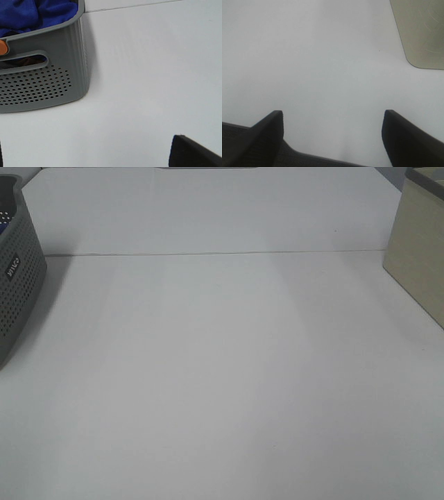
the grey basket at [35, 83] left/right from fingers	left 8.9 centimeters
